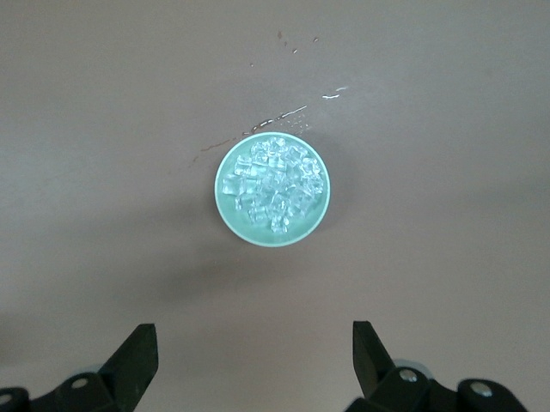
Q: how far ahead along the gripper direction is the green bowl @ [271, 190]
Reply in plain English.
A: In the gripper's forward direction, the gap from the tips to the green bowl @ [271, 190] measures 0.255 m.
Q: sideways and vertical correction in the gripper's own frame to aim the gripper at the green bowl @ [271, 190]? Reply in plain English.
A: The in-plane displacement from the gripper axis to the green bowl @ [271, 190] amounts to 0.007 m to the right and 0.051 m up.
